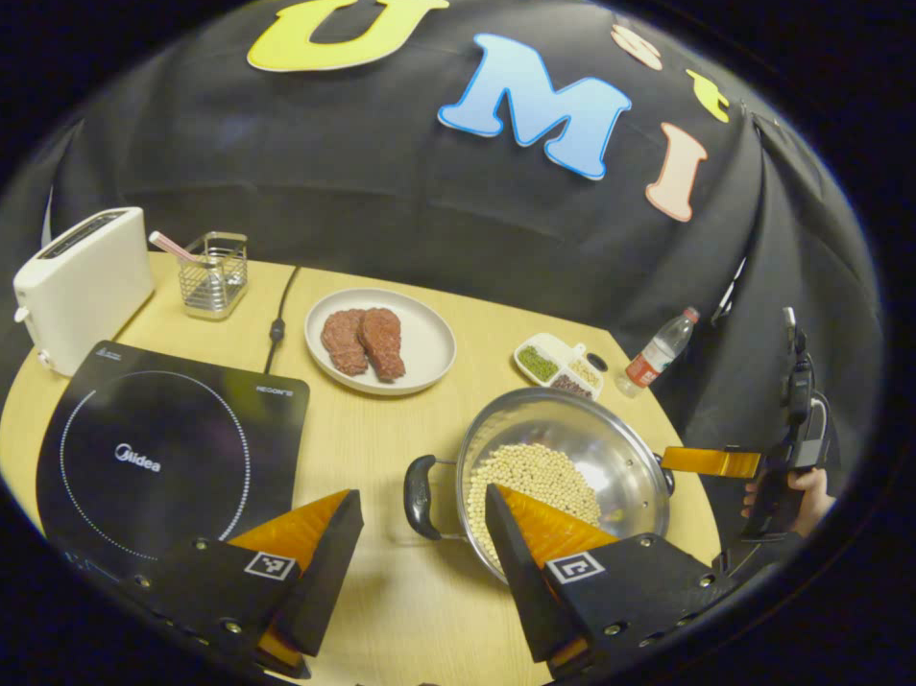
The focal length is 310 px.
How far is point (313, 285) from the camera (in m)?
0.53
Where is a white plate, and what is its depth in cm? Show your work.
Position in the image: (428, 342)
Edges: (304, 323), (453, 360)
Size in pixels = sqrt((453 - 304)^2 + (360 - 323)^2) = 154 px
Real size: about 22.2 cm
Depth = focal length * real size / size in pixels = 310 * 22.2 / 154 = 44.7 cm
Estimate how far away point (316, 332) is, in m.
0.41
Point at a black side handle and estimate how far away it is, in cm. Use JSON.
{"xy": [415, 476], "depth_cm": 21.2}
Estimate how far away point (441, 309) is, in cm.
59.0
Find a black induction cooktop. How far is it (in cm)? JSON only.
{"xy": [177, 439], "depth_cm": 18.4}
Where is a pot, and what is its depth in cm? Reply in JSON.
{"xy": [552, 418], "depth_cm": 35.3}
